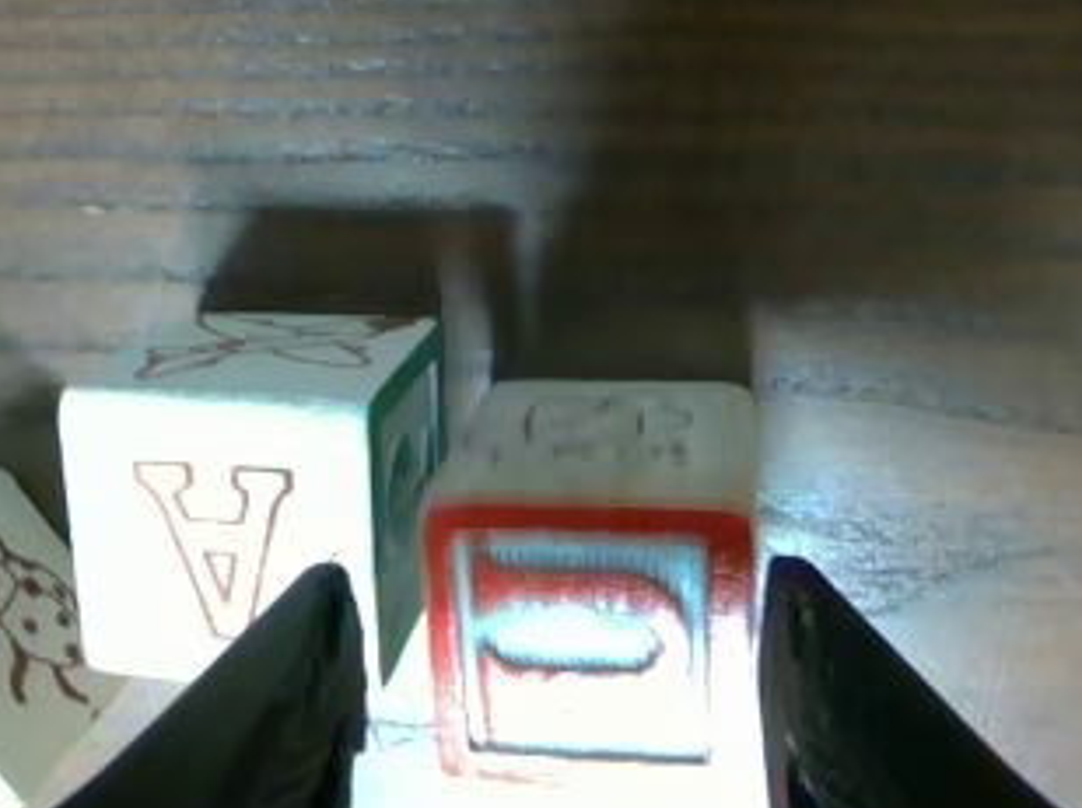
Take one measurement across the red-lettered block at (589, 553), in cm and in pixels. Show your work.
True size ≈ 3.7 cm
Opposite edges: (588, 385), (592, 760)
Apparent size = sqrt((592 - 588)^2 + (760 - 385)^2) = 375 px
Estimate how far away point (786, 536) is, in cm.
12.9
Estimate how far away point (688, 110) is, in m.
0.121
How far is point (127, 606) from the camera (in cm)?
10.8
